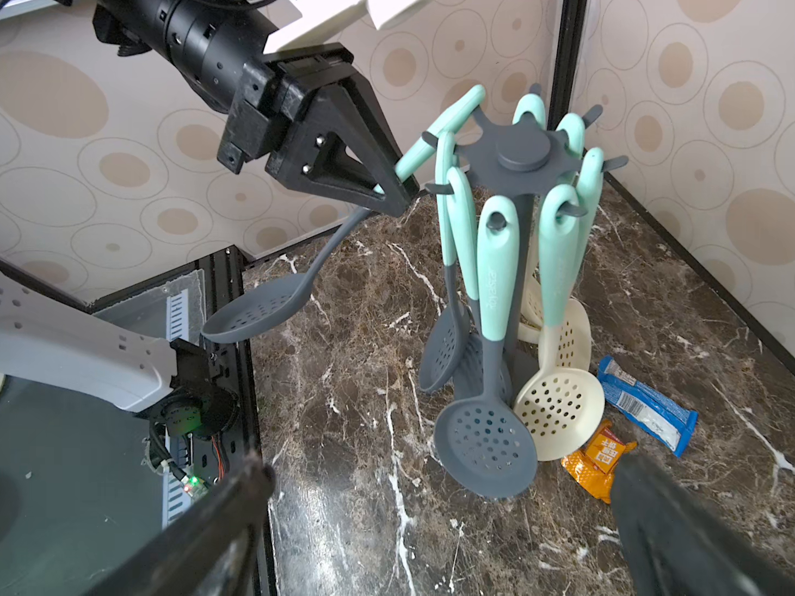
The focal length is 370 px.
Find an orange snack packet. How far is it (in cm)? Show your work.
Location: (589, 463)
Endpoints: (582, 485), (619, 440)
Size in the image = sqrt((619 - 582)^2 + (485 - 440)^2) = 58 px
Real size: about 7.0 cm
Distance = focal length * real size / size in the image = 370 * 7.0 / 58 = 44.7 cm
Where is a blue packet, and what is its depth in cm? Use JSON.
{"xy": [665, 420], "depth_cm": 45.7}
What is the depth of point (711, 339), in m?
0.53
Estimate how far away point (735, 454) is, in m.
0.45
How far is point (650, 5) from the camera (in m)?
0.53
